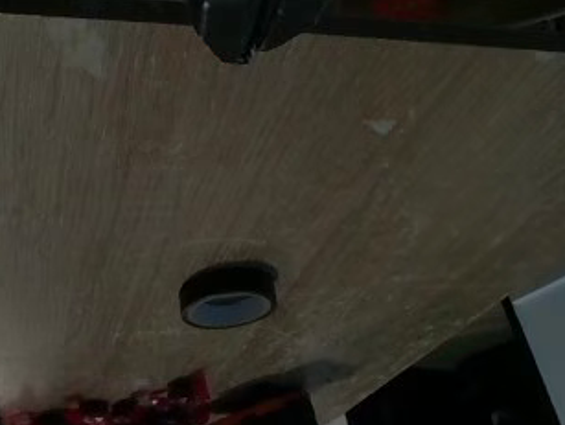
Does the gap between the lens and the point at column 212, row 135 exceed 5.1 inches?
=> yes
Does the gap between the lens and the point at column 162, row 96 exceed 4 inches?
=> yes
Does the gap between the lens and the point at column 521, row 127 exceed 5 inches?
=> yes
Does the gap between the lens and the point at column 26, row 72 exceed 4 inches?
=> yes
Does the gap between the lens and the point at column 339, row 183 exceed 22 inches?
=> no
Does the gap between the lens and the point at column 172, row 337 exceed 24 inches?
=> no
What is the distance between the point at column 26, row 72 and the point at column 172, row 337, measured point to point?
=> 9.7 inches
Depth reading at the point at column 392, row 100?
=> 9.3 inches
